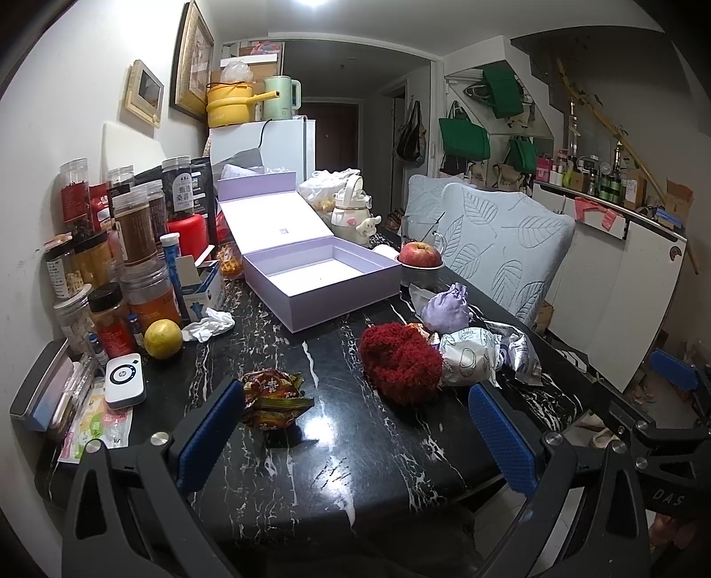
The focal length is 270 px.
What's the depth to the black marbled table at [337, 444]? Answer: About 22.9 cm.
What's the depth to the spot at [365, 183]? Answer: About 384.3 cm.
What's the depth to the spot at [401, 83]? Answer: About 222.1 cm.
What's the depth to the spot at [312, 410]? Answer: About 26.5 cm.
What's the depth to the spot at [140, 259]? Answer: About 29.9 cm.
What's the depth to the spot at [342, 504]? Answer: About 17.5 cm.
